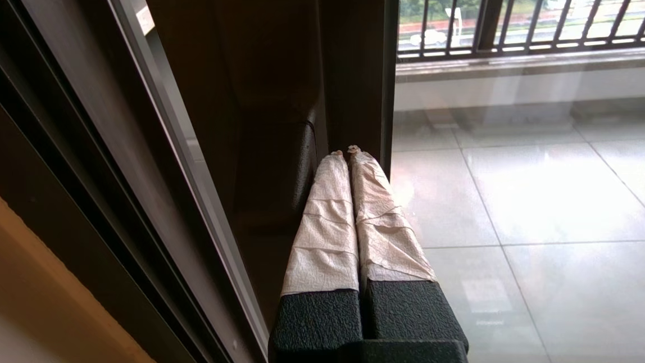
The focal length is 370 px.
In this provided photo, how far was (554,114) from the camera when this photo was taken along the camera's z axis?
1995mm

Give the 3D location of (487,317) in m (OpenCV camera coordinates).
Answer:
(0.542, 0.451, 1.205)

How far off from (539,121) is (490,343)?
131.4 cm

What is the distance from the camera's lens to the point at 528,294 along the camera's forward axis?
50.20 inches

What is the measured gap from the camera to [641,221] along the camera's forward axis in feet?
4.863

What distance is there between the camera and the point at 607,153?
177.8 cm

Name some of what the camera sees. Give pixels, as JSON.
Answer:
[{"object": "stile", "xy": [352, 62]}, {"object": "black bar handle", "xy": [303, 168]}]

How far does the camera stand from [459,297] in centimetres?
125.5

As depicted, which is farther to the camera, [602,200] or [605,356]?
[602,200]

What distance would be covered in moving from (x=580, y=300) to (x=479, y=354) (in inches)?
17.20

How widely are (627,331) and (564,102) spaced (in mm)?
1332

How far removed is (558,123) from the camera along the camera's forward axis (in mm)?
1939

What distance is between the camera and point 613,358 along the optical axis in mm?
1123

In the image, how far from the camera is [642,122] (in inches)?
75.20

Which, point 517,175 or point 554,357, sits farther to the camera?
point 517,175

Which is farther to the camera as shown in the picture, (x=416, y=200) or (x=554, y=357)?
(x=416, y=200)

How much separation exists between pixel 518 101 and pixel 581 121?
0.323 meters

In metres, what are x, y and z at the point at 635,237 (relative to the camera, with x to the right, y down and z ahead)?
(1.216, 0.220, 1.435)
